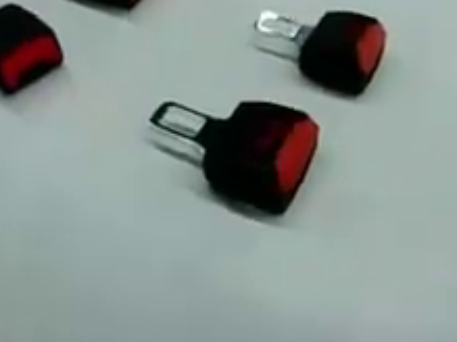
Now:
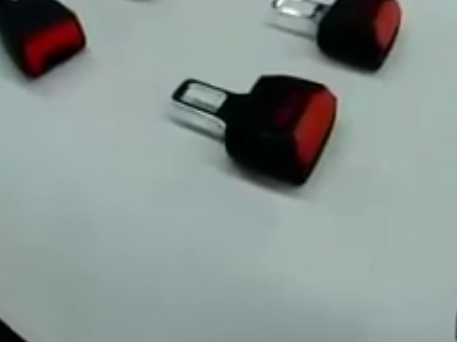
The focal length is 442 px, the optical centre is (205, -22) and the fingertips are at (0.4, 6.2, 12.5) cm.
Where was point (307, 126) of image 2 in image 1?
[288, 155]
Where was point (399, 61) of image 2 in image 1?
[382, 84]
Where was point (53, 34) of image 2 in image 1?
[29, 49]
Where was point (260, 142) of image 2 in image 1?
[240, 170]
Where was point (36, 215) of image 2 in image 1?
[13, 232]
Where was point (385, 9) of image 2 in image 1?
[368, 33]
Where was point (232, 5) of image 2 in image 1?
[213, 23]
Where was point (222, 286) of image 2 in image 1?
[201, 314]
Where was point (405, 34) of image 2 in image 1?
[389, 58]
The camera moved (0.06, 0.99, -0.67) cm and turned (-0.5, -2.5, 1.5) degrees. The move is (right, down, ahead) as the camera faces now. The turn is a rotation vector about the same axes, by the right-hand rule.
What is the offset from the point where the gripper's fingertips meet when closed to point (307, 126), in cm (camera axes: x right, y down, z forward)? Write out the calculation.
In image 1: (288, 155)
Lens distortion: too large to triangulate
Depth ≈ 20.6 cm
Right of the camera ≈ 5.1 cm
Down from the camera ≈ 7.3 cm
From the fingertips = (right, down, depth) - fingertips = (5.1, 7.3, 20.6) - (0.4, 6.2, 12.5) = (4.7, 1.1, 8.1) cm
Between the fingers? no
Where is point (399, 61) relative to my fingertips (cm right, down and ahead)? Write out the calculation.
In image 1: (382, 84)
Lens distortion: too large to triangulate
Depth ≈ 26.9 cm
Right of the camera ≈ 12.8 cm
Down from the camera ≈ 5.5 cm
From the fingertips = (right, down, depth) - fingertips = (12.8, 5.5, 26.9) - (0.4, 6.2, 12.5) = (12.4, -0.7, 14.4) cm
Between the fingers? no
